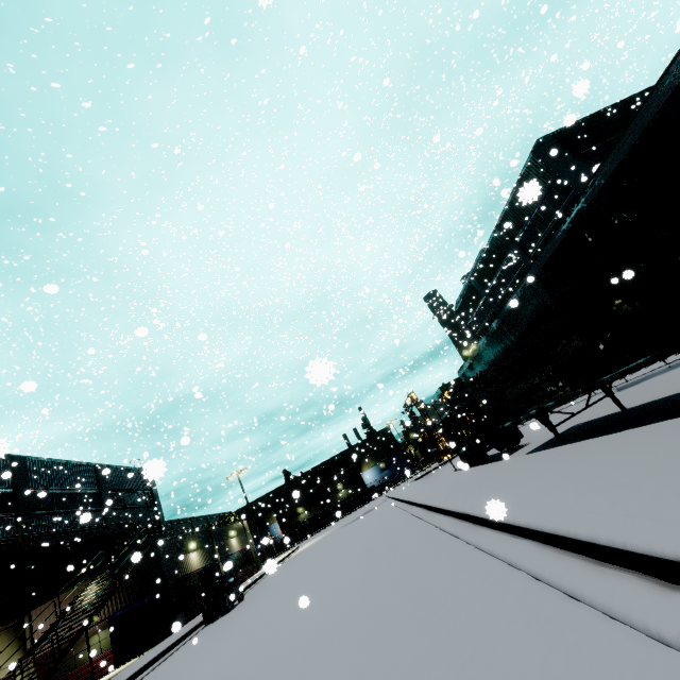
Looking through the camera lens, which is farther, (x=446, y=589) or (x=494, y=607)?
(x=446, y=589)

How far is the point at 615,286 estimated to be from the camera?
5.95 meters

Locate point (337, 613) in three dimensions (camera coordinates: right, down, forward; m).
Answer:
(-0.05, 4.88, 6.06)

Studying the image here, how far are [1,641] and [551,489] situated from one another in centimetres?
2908

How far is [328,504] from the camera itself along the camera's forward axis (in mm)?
61250

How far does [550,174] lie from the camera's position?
2359cm

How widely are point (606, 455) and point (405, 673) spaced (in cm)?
410

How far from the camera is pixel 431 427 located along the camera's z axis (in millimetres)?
43062

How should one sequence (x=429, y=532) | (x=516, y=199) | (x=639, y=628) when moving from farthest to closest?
(x=516, y=199)
(x=429, y=532)
(x=639, y=628)

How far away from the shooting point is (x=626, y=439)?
5270 millimetres

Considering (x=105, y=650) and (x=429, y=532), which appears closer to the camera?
(x=429, y=532)

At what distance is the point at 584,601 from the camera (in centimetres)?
256

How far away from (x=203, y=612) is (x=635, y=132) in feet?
72.0

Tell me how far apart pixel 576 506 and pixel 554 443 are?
987 cm

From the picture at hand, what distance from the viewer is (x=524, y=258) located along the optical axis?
29.3 metres

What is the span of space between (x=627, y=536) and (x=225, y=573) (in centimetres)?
3218

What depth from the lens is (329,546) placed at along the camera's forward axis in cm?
1964

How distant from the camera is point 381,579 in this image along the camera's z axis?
6578mm

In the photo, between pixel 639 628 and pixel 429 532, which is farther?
pixel 429 532

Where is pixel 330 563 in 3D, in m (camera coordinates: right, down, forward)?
(-0.34, 8.34, 12.67)

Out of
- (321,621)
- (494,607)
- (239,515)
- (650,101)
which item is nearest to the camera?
(494,607)

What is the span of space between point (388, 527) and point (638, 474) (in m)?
11.5

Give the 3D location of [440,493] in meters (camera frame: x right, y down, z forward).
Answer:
(3.54, 5.42, 11.99)
